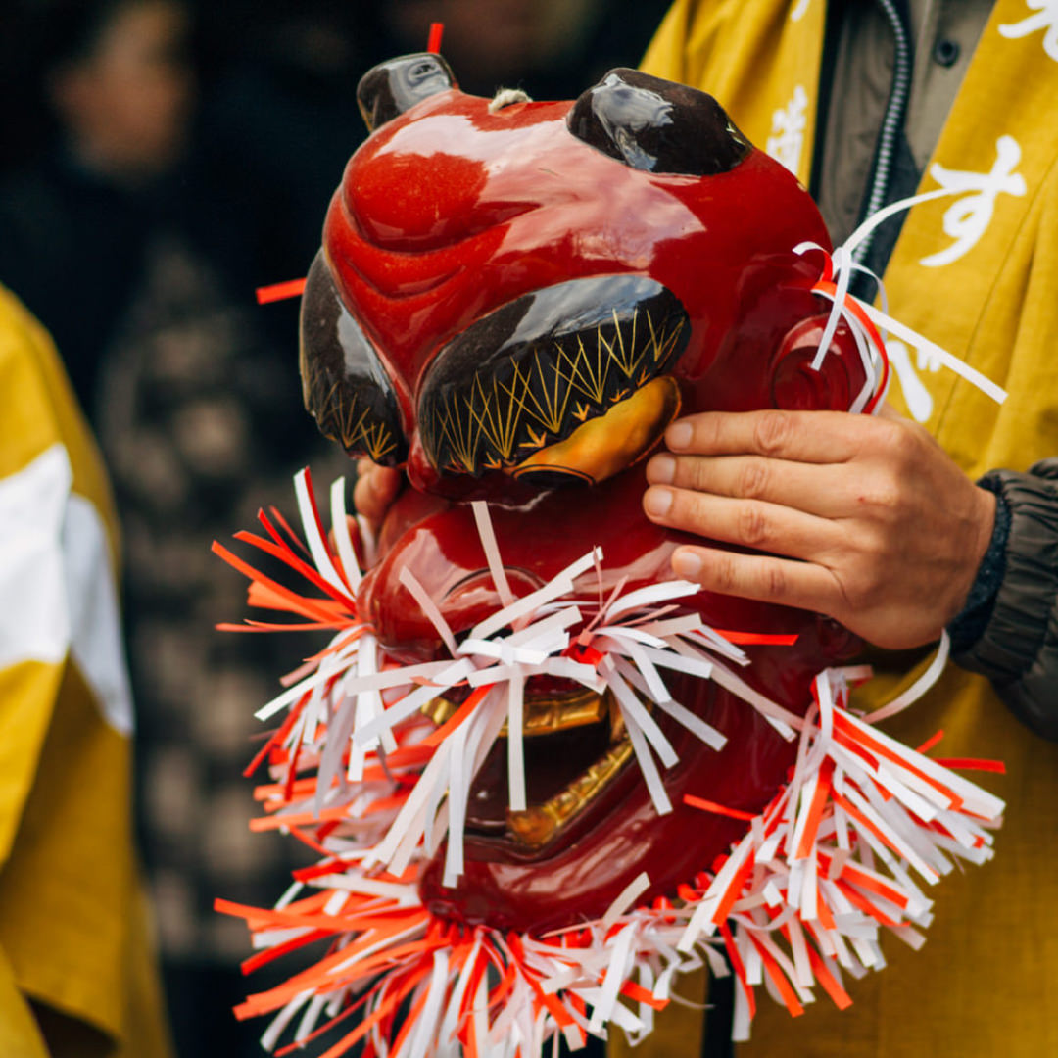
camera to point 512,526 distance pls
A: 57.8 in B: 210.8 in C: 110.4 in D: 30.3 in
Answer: D
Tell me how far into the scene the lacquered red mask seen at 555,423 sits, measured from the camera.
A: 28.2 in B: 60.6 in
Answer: A
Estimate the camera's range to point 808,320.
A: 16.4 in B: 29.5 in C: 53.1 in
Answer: B
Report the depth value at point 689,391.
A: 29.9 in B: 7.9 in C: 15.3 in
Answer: A
